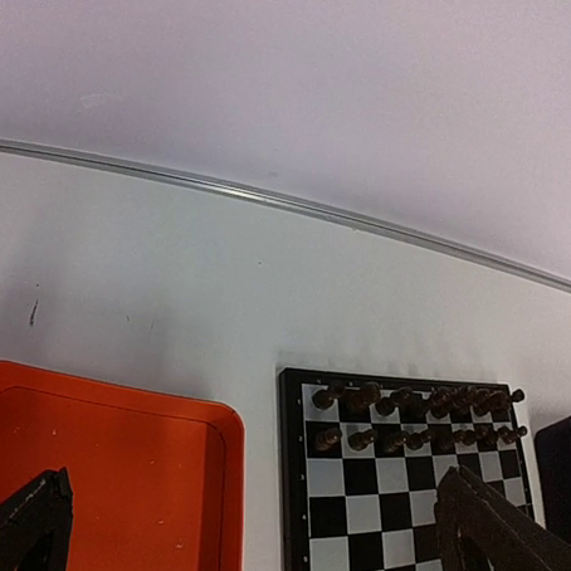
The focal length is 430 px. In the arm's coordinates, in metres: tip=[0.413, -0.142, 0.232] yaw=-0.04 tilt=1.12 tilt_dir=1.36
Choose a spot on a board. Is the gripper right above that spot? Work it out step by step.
Board: at (360, 532)
Going straight down, the gripper lands at: (147, 535)
Offset right in the image ≈ 0.161 m
Offset up in the image ≈ 0.005 m
Image right, in the arm's axes = (cos(yaw), sin(yaw)) = (cos(-0.04), sin(-0.04)) = (0.999, -0.040)
Image up, in the arm's axes = (-sin(yaw), cos(yaw)) = (0.040, 0.999)
Move = offset right × image right + offset up × image up = 0.161 × (0.999, -0.040) + 0.005 × (0.040, 0.999) = (0.161, -0.001) m
New position = tip + move = (0.413, -0.142) + (0.161, -0.001) = (0.574, -0.143) m
Distance to move = √(0.161² + (-0.001)²) = 0.161 m
Lined up (within 0.02 m)? 0.161 ≥ 0.02, so no
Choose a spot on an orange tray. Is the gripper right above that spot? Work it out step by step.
Orange tray: at (154, 460)
Going straight down, the gripper lands at: (147, 535)
Offset right in the image ≈ 0.000 m
Offset up in the image ≈ 0.057 m
Image right, in the arm's axes = (cos(yaw), sin(yaw)) = (cos(-0.04), sin(-0.04)) = (0.999, -0.040)
Image up, in the arm's axes = (-sin(yaw), cos(yaw)) = (0.040, 0.999)
Move = offset right × image right + offset up × image up = 0.000 × (0.999, -0.040) + 0.057 × (0.040, 0.999) = (0.002, 0.057) m
New position = tip + move = (0.413, -0.142) + (0.002, 0.057) = (0.415, -0.085) m
Distance to move = √(0.002² + 0.057²) = 0.057 m
Lined up (within 0.02 m)? 0.057 ≥ 0.02, so no
